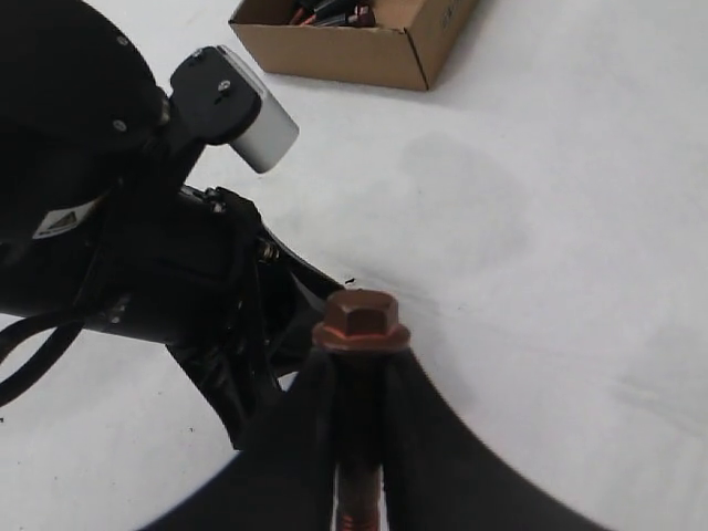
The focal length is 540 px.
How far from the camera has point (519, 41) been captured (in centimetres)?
32.4

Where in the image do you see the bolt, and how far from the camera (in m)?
[362, 319], 0.103 m

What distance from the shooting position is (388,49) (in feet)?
1.036

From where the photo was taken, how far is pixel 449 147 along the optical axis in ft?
1.019

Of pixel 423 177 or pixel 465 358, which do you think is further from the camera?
pixel 423 177

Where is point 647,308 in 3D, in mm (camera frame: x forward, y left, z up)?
(235, -123, -28)

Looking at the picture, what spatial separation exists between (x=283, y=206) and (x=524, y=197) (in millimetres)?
146

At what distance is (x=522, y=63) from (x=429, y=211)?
0.345 feet

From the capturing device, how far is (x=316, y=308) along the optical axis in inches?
8.40

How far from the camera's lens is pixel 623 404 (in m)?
0.223

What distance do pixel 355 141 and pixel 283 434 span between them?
0.891 ft

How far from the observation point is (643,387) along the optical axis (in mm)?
223

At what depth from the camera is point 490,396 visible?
24.4 centimetres

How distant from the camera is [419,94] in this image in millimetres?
336

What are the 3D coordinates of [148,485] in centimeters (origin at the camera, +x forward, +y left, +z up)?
(29.1, 11.3, -12.9)

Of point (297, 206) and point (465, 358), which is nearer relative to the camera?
point (465, 358)

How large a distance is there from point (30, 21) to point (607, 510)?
0.249 meters

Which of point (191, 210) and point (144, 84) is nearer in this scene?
point (144, 84)
